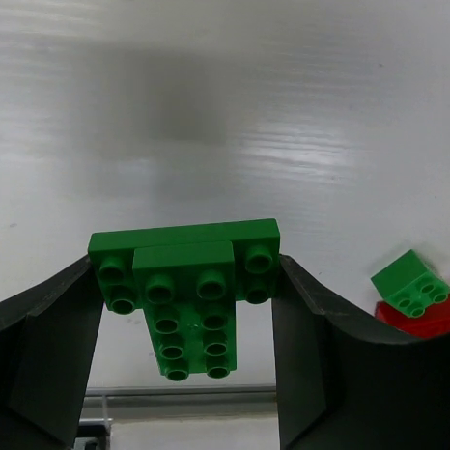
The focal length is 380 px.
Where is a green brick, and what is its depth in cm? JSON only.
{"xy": [408, 286], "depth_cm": 22.8}
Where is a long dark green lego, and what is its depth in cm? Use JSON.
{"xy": [254, 238], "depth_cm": 12.3}
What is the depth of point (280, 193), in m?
0.198
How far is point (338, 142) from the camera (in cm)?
18.3
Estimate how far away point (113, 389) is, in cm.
30.0
